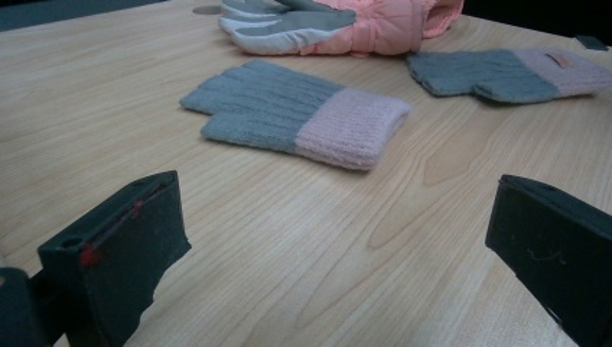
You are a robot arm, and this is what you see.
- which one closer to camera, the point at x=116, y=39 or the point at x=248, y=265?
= point at x=248, y=265
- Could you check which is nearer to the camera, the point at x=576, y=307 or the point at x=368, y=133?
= point at x=576, y=307
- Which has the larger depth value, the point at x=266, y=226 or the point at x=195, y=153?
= point at x=195, y=153
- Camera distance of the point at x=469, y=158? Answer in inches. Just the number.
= 7.9
